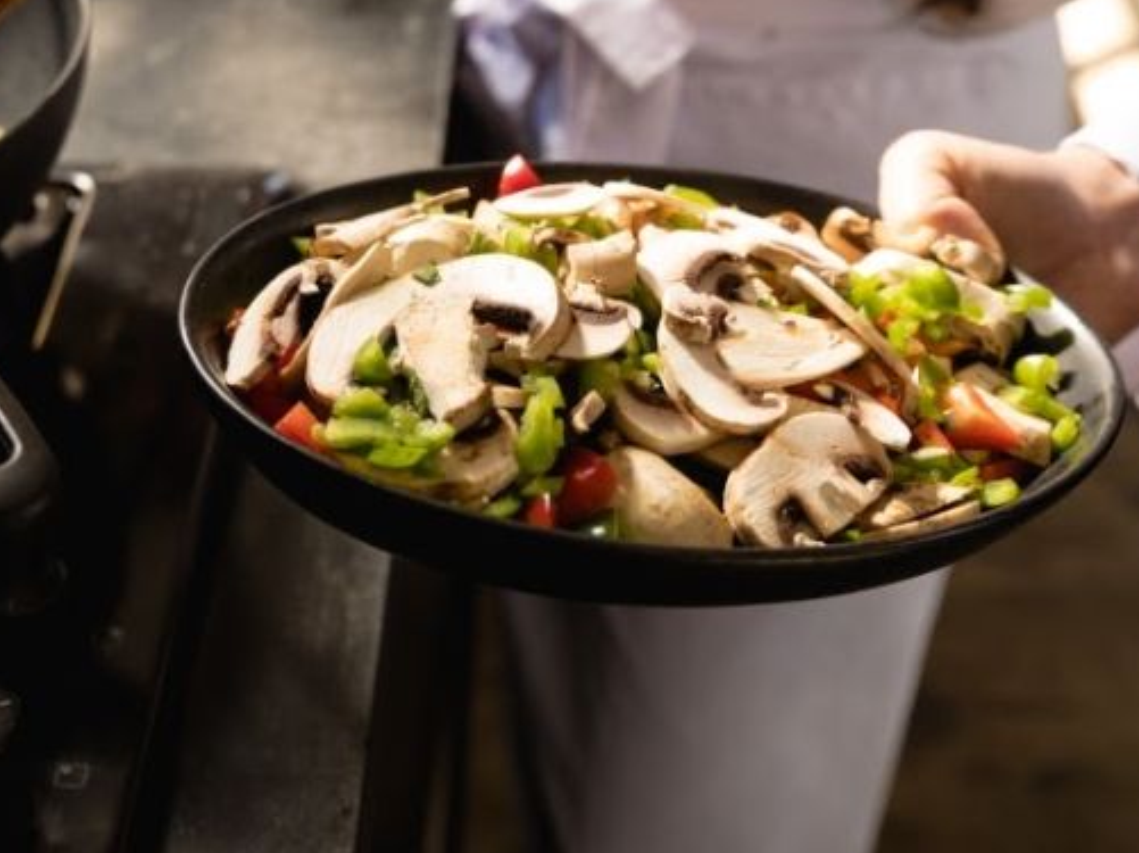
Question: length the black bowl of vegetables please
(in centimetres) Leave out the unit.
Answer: 26

